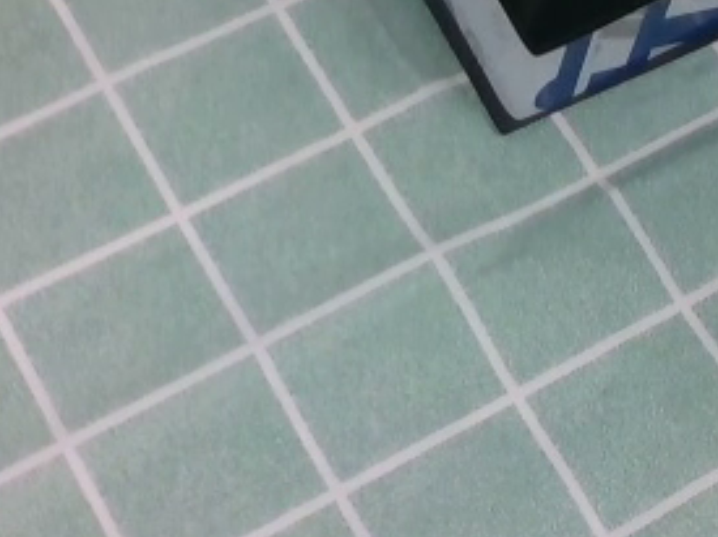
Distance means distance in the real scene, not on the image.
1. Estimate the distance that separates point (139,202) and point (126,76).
3.3 cm
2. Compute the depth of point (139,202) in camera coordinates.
36.8 cm
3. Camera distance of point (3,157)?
37.2 cm
